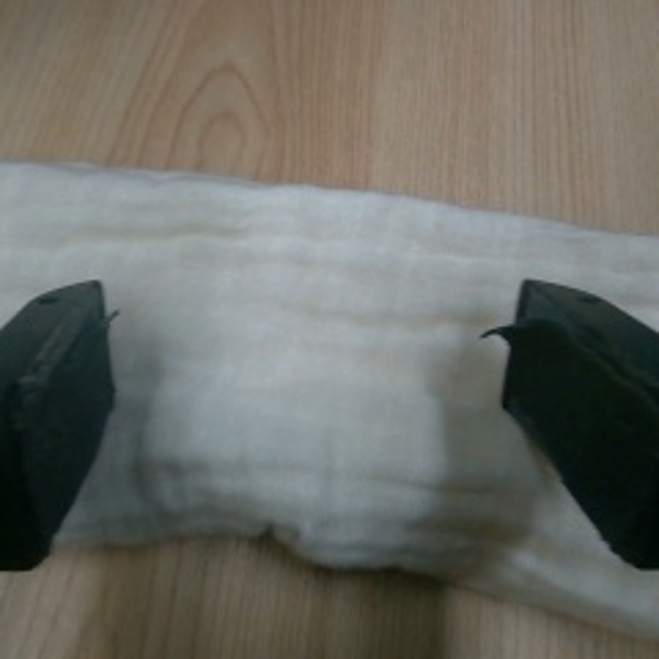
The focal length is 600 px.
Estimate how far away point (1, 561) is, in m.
0.067
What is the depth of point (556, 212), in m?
0.137
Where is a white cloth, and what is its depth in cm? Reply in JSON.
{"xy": [311, 429], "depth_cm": 9.4}
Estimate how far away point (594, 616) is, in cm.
10.7
